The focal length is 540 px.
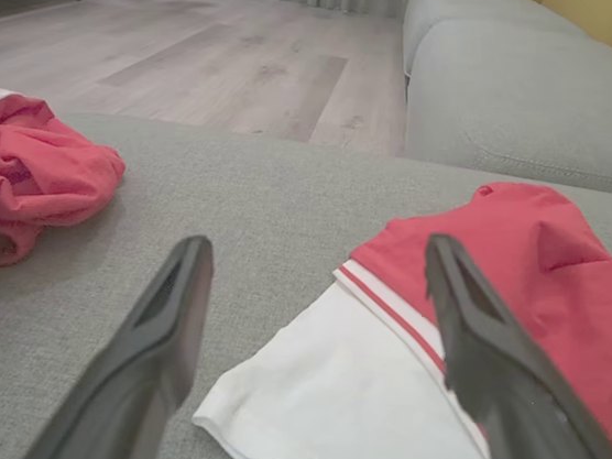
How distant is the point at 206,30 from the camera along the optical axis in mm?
2524

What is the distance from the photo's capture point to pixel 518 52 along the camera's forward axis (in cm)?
105.7

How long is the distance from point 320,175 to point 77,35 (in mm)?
2093

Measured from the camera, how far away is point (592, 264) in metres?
0.260

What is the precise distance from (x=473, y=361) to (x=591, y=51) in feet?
4.493

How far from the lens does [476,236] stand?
287mm

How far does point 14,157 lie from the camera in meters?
0.295

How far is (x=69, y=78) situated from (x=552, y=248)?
5.731 ft

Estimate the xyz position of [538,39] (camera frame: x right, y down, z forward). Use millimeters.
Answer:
(536, -439, 1205)

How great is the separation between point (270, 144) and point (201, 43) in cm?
196.2

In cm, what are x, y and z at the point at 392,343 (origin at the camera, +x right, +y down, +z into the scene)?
(4.4, 5.8, 27.4)

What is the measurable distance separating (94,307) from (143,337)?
218 mm

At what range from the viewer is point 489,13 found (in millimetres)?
1592

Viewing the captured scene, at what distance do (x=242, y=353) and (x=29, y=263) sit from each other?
137mm

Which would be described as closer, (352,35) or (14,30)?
(14,30)

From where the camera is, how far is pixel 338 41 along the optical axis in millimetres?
2683

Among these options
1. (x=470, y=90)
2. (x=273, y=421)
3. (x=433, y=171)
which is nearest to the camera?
(x=273, y=421)

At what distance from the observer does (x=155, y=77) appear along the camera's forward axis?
71.09 inches

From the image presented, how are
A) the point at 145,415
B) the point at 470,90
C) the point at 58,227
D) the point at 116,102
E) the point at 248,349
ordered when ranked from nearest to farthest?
the point at 145,415, the point at 248,349, the point at 58,227, the point at 470,90, the point at 116,102

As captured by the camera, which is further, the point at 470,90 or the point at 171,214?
the point at 470,90

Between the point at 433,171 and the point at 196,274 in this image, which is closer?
the point at 196,274

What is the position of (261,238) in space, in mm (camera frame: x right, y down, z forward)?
(-28, 5, 345)

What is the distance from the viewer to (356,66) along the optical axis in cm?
228.6
